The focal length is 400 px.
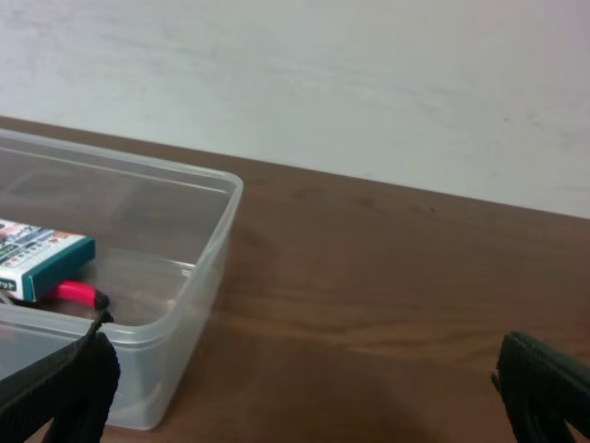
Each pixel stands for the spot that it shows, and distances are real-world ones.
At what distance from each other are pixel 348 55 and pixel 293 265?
30.4 centimetres

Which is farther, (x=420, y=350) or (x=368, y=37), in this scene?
(x=368, y=37)

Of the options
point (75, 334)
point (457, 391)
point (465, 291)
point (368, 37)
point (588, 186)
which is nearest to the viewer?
point (75, 334)

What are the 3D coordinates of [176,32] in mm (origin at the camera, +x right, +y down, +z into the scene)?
(-158, -253, 533)

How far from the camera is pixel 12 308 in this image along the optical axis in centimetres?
18.4

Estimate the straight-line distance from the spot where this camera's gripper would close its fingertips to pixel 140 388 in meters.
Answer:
0.155

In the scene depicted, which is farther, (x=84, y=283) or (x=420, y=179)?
(x=420, y=179)

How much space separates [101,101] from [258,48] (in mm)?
249

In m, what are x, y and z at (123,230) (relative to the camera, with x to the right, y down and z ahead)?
(-0.161, 0.009, 0.377)

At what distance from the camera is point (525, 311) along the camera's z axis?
39.6 centimetres

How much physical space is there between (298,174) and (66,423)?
0.530 meters

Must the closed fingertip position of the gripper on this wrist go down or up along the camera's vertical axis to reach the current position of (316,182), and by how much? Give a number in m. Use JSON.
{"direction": "up", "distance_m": 0.091}

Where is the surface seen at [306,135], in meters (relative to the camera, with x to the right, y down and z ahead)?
(0.018, -0.127, 0.593)

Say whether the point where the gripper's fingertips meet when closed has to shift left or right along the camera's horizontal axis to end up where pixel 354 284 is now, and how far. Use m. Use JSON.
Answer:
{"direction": "right", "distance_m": 0.057}

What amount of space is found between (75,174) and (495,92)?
524mm

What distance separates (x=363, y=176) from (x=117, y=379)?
55.4 centimetres

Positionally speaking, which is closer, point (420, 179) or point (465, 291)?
point (465, 291)

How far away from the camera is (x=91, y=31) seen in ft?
1.776

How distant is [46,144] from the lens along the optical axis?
338 mm

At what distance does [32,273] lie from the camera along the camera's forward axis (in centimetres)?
28.5

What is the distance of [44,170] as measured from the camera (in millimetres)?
352

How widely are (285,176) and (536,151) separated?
0.373m

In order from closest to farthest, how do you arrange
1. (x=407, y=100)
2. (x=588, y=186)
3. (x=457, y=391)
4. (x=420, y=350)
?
(x=457, y=391) → (x=420, y=350) → (x=407, y=100) → (x=588, y=186)

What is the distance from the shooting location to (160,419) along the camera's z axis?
0.810 ft

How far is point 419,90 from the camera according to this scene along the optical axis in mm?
548

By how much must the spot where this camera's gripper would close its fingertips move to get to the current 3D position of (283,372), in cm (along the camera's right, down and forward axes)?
(-1.0, 7.6, 19.8)

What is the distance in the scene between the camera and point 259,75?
21.83 inches
